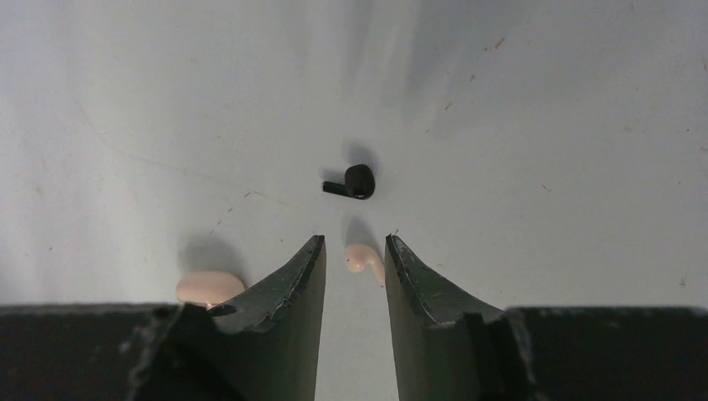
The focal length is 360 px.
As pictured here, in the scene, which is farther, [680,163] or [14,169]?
[14,169]

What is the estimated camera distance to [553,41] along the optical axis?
0.140 metres

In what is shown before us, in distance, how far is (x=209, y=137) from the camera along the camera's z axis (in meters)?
0.212

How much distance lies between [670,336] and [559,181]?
0.460 feet

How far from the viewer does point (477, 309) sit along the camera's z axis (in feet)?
0.243

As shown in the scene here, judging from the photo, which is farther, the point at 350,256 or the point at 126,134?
the point at 126,134

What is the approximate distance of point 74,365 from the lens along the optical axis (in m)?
0.031

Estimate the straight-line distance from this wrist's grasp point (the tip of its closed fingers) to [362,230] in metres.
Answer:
0.051

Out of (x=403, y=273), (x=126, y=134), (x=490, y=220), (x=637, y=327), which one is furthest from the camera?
(x=126, y=134)

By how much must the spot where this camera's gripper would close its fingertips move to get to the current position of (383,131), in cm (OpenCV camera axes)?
(1.4, -5.2, 2.7)

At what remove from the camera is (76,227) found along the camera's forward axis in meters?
0.293

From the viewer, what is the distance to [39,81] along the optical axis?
0.243 m

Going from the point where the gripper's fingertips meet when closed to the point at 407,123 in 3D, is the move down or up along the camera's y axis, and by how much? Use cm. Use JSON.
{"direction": "up", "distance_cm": 5.5}

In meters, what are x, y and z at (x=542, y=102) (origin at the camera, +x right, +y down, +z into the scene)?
(0.077, -0.042, 0.149)

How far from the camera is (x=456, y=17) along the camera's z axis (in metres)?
0.148

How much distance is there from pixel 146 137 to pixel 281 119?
4.04 inches

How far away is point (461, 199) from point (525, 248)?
3.9 cm

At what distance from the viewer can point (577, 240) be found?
16.4 cm

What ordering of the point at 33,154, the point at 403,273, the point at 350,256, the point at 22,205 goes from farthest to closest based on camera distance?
the point at 22,205 > the point at 33,154 > the point at 350,256 > the point at 403,273

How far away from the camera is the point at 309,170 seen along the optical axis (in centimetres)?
19.8

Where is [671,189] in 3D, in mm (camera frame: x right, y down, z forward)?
(128, -5, 145)

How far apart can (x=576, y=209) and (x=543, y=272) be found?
36 mm

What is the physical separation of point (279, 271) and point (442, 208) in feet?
0.338

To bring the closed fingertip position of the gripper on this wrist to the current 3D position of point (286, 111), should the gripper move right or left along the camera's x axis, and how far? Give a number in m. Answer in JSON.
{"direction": "left", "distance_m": 0.037}

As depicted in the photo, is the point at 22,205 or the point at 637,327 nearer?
the point at 637,327

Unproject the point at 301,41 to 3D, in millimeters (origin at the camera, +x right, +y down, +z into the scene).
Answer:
(-27, -78, 173)

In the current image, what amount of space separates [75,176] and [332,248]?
8.33 inches
